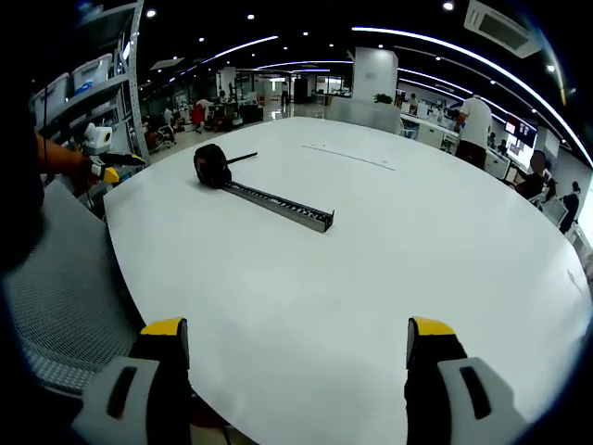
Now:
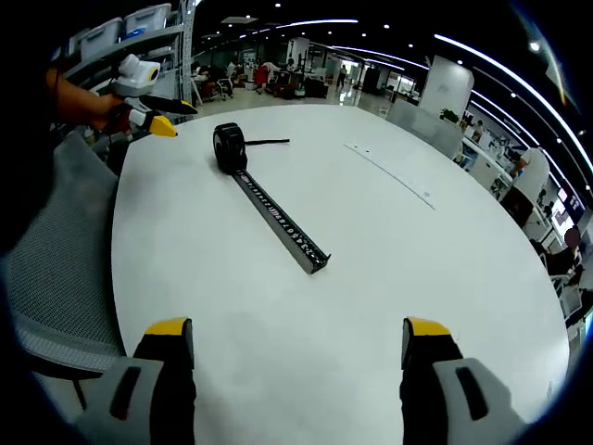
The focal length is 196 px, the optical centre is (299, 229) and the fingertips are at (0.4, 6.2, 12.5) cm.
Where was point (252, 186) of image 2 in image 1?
[245, 190]
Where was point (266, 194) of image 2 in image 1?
[260, 191]
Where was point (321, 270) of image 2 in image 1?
[331, 227]
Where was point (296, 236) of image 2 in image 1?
[300, 210]
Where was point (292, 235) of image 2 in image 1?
[296, 210]
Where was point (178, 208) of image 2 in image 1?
[182, 222]
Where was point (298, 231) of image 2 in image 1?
[300, 206]
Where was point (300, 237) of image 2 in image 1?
[304, 210]
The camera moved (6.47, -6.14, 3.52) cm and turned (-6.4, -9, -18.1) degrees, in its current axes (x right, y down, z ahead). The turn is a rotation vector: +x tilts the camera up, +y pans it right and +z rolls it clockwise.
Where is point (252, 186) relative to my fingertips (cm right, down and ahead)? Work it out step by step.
Same point in image 1: (245, 190)
Lens distortion: small
With the camera's turn undone = (245, 190) rotated by (6.4, 9, 18.1) degrees = (293, 158)
Shift in x = 293 - 252 = 41 px
Pixels from centre = 293 - 299 = -6 px
Depth = (focal length * move right - pixels from centre * move ahead) / shift = (196 * 6.47 - (-6) * 3.52) / 41 = (1268.12 - (-21.12)) / 41 = 1289.24 / 41 = 31.4 cm
Right of the camera ≈ -7.8 cm
Down from the camera ≈ -7.1 cm
Offset = (right, down, depth) - fingertips = (-7.8, -7.1, 31.4) - (0.4, 6.2, 12.5) = (-8.2, -13.3, 18.9) cm
If I closed now, would that point be between the fingertips? no
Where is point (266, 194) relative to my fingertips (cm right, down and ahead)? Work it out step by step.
Same point in image 1: (260, 191)
Lens distortion: small
With the camera's turn undone = (260, 191) rotated by (6.4, 9, 18.1) degrees = (307, 163)
Shift in x = 307 - 266 = 41 px
Pixels from centre = 307 - 299 = 8 px
Depth = (focal length * move right - pixels from centre * move ahead) / shift = (196 * 6.47 - 8 * 3.52) / 41 = (1268.12 - 28.16) / 41 = 1239.96 / 41 = 30.2 cm
Right of the camera ≈ -5.2 cm
Down from the camera ≈ -5.5 cm
Offset = (right, down, depth) - fingertips = (-5.2, -5.5, 30.2) - (0.4, 6.2, 12.5) = (-5.6, -11.7, 17.7) cm
If I closed now, would that point be between the fingertips? no
